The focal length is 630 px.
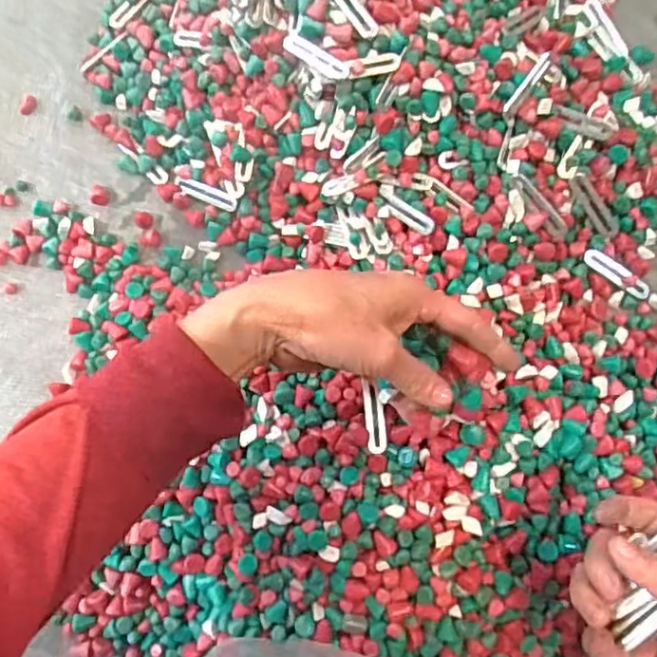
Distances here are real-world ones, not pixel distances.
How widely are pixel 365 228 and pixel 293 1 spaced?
17.1cm

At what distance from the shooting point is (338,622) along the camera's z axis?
43.5cm

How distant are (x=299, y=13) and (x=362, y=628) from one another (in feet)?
1.43

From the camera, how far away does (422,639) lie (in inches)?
16.74

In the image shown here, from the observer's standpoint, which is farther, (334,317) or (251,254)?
(251,254)

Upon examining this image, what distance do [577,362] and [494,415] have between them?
81 millimetres

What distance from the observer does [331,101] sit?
46.1 centimetres

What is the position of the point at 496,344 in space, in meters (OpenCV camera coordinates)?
(0.093, 0.009, 0.347)

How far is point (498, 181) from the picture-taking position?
0.46 m

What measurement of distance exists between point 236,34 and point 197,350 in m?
0.30

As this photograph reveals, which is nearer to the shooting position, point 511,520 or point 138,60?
point 511,520

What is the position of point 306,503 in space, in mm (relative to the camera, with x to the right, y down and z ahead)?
(-15, 120, 432)

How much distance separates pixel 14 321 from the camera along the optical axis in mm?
510

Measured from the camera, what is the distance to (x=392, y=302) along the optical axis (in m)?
0.32

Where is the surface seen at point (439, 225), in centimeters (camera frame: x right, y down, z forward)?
(8.2, -7.6, 46.6)

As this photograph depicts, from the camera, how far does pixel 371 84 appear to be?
0.45m

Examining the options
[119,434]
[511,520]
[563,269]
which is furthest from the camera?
[563,269]

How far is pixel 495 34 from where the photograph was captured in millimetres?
457

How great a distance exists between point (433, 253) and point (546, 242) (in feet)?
0.28

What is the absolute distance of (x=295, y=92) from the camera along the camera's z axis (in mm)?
470

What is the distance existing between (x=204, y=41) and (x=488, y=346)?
332 millimetres

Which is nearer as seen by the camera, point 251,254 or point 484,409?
point 484,409

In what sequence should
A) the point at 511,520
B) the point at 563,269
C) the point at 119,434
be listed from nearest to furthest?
the point at 119,434, the point at 511,520, the point at 563,269
